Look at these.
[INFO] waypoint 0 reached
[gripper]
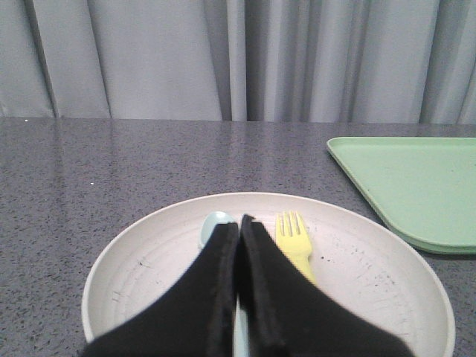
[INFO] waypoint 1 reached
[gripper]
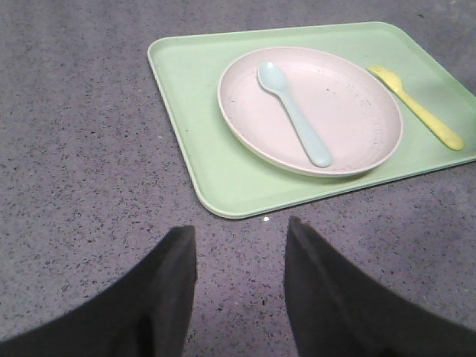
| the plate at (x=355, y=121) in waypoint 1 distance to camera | 41cm |
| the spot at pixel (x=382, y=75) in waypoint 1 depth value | 48cm |
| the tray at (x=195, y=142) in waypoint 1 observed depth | 37cm |
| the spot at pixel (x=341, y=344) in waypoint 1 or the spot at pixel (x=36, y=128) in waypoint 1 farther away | the spot at pixel (x=36, y=128) in waypoint 1 |
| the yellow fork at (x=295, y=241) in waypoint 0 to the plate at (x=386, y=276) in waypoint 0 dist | 7cm |
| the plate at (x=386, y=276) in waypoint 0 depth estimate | 24cm |
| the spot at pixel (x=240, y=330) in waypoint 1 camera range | 27cm |
